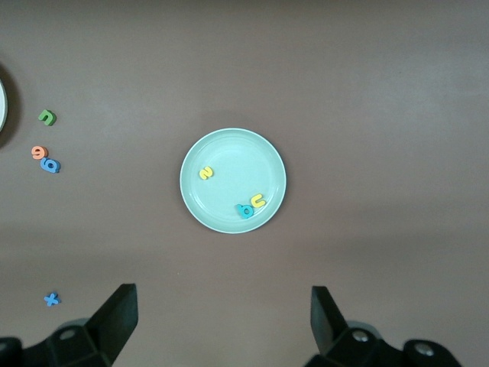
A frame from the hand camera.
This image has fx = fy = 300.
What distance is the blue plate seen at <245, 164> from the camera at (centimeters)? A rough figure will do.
Somewhere near 57 centimeters.
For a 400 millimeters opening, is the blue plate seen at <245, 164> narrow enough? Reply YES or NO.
YES
